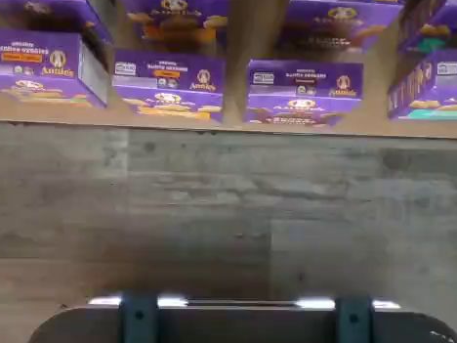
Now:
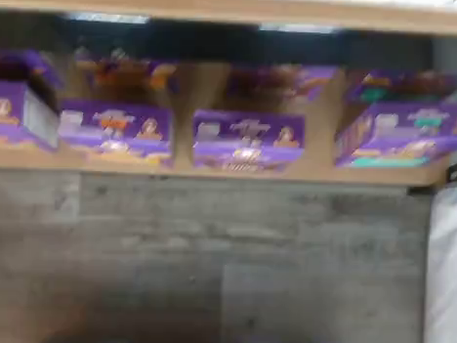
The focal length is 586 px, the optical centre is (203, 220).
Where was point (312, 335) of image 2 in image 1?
[364, 290]
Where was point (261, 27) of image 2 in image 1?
out of view
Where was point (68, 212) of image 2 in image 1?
[118, 168]
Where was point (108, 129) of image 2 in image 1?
[162, 80]
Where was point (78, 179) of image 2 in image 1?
[127, 135]
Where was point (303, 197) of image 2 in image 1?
[354, 152]
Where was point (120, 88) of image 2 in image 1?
[170, 41]
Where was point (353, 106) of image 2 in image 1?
[409, 56]
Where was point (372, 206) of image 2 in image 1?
[426, 161]
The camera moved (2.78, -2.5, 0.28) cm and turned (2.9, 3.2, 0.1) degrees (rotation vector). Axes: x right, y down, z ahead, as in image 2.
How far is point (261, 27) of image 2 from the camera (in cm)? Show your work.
In image 1: out of view, so can't triangulate
Estimated depth: about 29.7 cm
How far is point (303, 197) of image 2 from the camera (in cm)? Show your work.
In image 1: (354, 152)
Lens distortion: small
Corrected for the turn = (354, 152) rotated by (-2.9, -3.2, -0.1) degrees = (319, 182)
Parallax in x = 319 - 303 = 16 px
Pixels from centre = 319 - 203 = 116 px
Depth = (focal length * move right - pixels from centre * move ahead) / parallax = (586 * 2.78 - 116 * 0.28) / 16 = (1629.08 - 32.48) / 16 = 1596.6 / 16 = 99.8 cm
